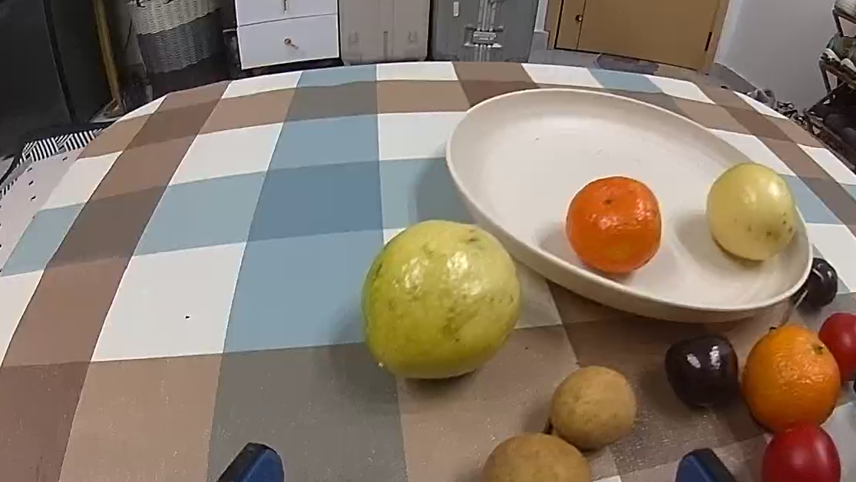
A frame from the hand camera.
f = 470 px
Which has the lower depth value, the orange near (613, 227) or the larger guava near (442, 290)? The larger guava
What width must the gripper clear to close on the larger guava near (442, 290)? About 4.7cm
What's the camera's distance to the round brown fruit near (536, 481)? About 11.3cm
